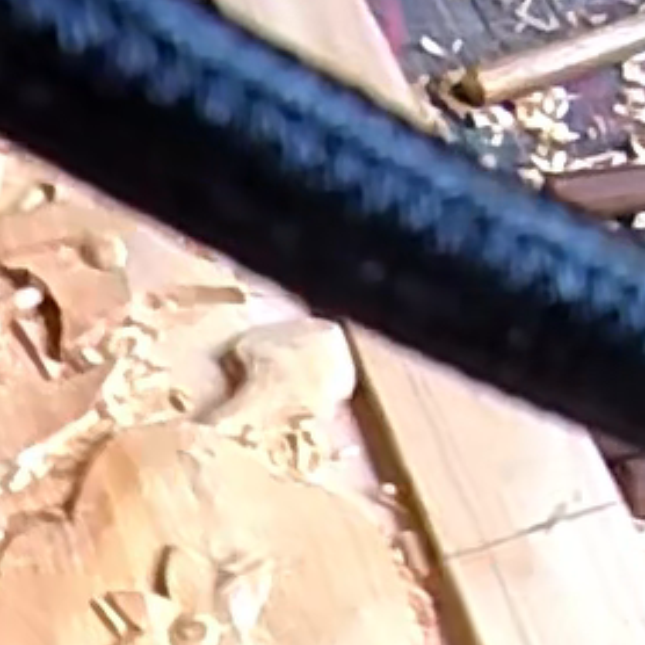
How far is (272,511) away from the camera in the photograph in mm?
351

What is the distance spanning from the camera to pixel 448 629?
33.5 centimetres

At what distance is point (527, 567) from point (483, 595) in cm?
1.3

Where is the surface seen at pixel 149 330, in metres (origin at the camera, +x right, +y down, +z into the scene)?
(-0.050, 0.002, 0.391)

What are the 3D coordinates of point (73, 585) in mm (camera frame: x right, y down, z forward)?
(-62, 66, 340)

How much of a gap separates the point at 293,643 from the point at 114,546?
5.4 cm

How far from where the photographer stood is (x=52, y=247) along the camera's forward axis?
0.41m

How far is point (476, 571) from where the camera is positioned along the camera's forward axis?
338 mm

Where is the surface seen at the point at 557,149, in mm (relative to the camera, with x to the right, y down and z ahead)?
(91, -67, 508)

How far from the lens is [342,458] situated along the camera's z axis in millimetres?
367

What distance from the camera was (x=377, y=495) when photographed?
359 millimetres

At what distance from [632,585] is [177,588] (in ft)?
0.38

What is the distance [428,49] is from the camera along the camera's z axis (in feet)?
1.78

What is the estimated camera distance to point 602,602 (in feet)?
1.08

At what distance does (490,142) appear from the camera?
511 millimetres

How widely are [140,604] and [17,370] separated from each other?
0.09 m
